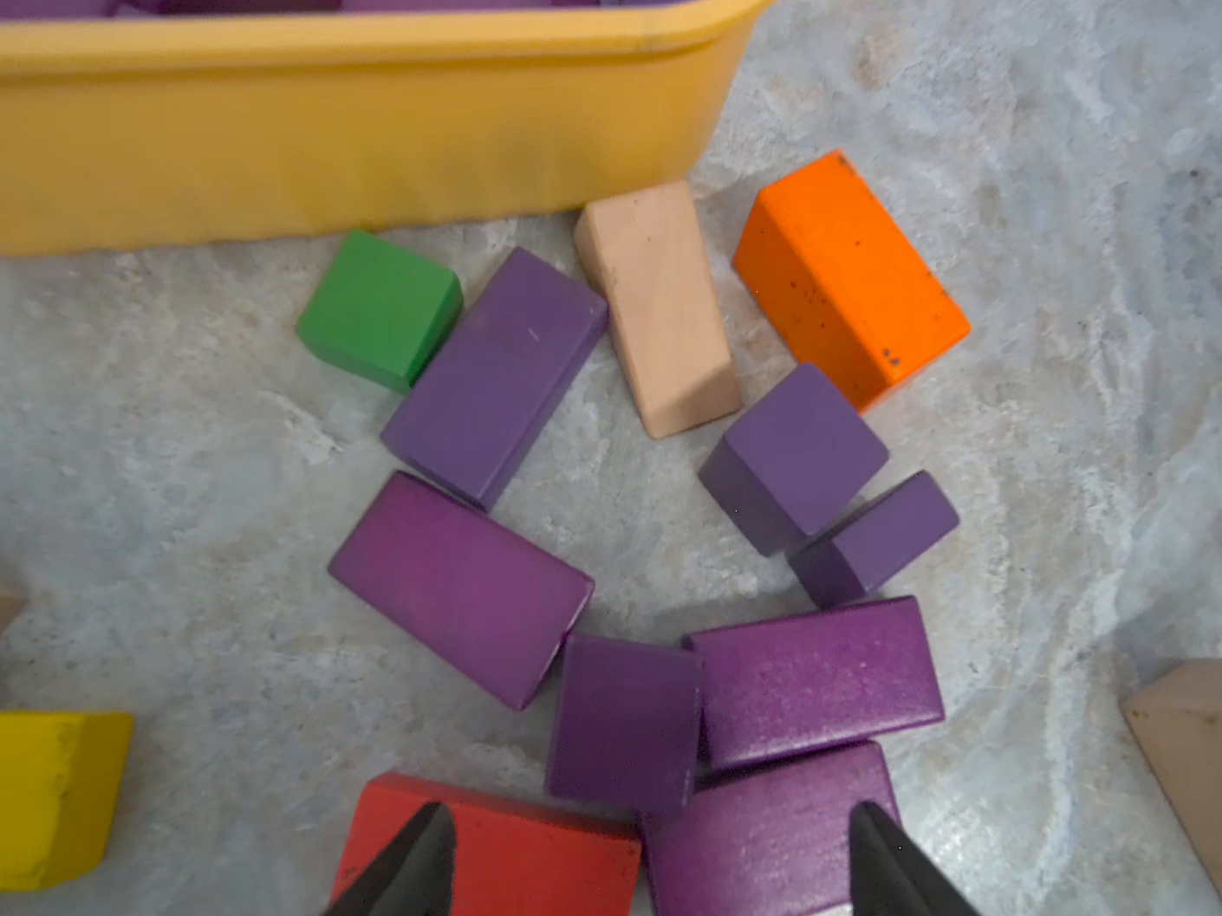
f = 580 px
Let me know the length of the orange block at (848, 291). (Unit: centimeters)
approximately 5.9 cm

What's the camera depth reading for the orange block at (848, 291) in centimeters?
approximately 14.7 cm

For this image, determine the depth of the green cube. (Unit: centimeters)
approximately 14.5 cm

